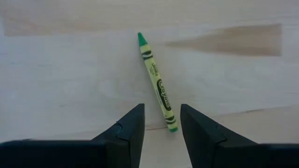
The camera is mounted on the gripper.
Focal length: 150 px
side offset the green crayon at pixel [157, 81]:
left 0.4 centimeters
